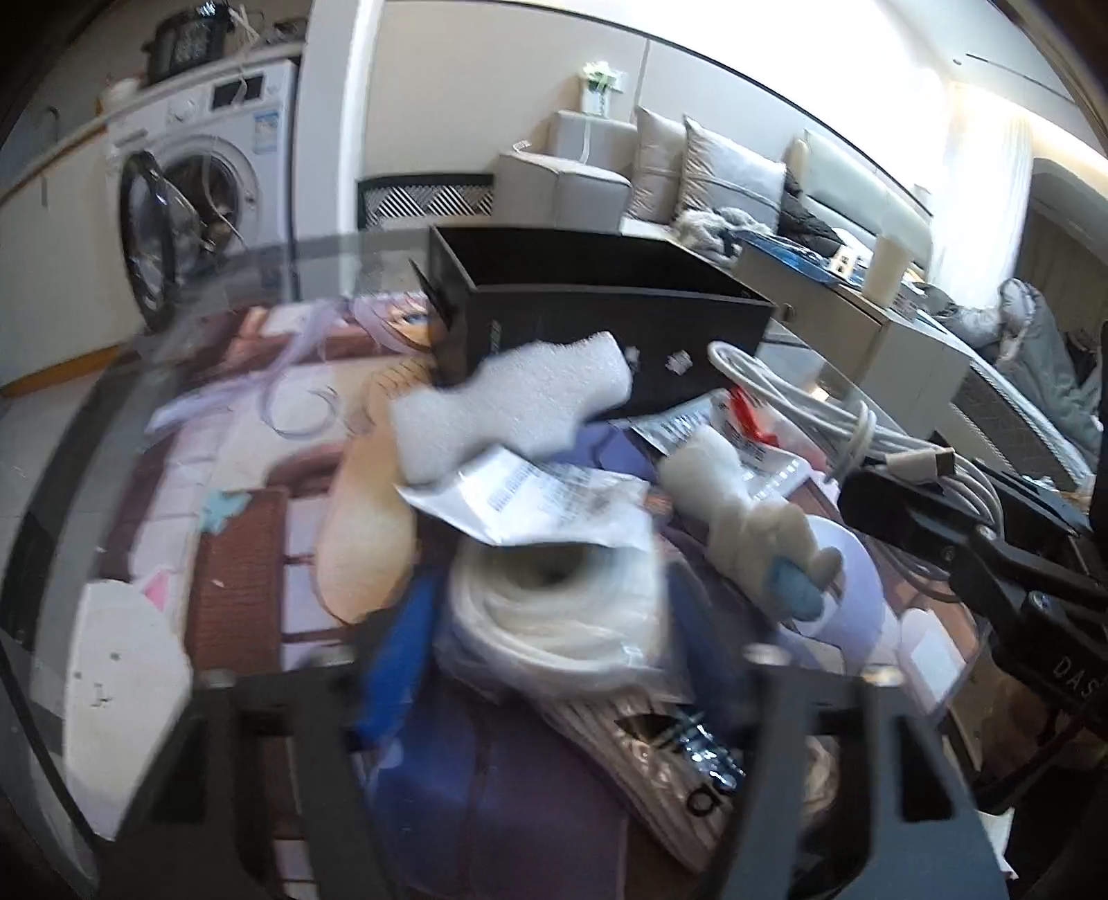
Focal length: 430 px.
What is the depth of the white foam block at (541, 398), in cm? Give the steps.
True size ~ 9.1 cm
Endpoints: (397, 447), (629, 369)
Apparent size = sqrt((629 - 397)**2 + (447 - 369)**2) = 245 px
Distance from the camera = focal length * true size / apparent size = 430 * 9.1 / 245 = 16.0 cm
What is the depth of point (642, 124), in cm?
115.8
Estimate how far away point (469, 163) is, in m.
1.31
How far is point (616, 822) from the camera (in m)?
0.09
